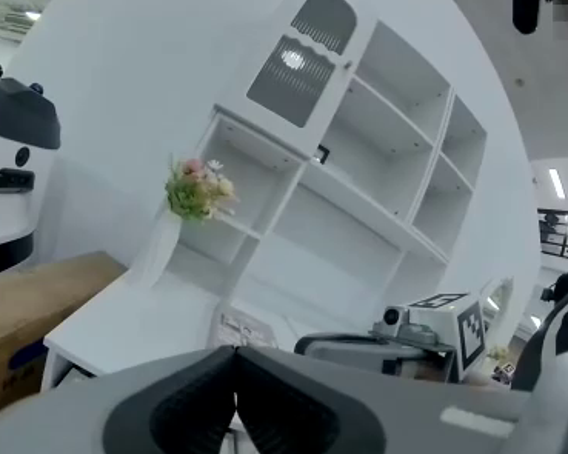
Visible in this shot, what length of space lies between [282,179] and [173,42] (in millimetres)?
742

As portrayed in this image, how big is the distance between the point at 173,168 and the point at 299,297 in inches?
29.25

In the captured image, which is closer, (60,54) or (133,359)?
(133,359)

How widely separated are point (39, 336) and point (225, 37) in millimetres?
1175

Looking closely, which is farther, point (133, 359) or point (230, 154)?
point (230, 154)

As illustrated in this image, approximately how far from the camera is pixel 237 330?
0.517m

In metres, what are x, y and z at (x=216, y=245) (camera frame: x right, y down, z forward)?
(-0.260, 0.072, 0.868)

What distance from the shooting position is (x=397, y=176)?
36.71 inches

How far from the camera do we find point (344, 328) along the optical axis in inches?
41.77

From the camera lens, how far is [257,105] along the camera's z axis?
598 mm

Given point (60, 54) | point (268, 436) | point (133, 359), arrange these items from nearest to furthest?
1. point (268, 436)
2. point (133, 359)
3. point (60, 54)

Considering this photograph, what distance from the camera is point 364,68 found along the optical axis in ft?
3.154

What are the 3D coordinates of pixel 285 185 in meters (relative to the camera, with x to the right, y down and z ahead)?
(0.006, -0.129, 0.718)

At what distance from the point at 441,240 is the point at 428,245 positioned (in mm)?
178

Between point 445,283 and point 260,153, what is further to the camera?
point 445,283

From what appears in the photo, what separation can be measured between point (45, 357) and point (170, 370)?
1.953ft

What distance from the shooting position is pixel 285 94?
2.030ft

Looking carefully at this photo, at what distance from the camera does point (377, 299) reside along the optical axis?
110.2 cm

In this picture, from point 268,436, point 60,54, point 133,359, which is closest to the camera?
point 268,436

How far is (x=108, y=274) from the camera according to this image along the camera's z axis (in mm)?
593

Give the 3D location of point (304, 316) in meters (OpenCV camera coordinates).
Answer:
(0.096, 0.390, 0.990)

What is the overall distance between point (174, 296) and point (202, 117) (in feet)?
2.188

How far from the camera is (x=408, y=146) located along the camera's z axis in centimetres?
88.7
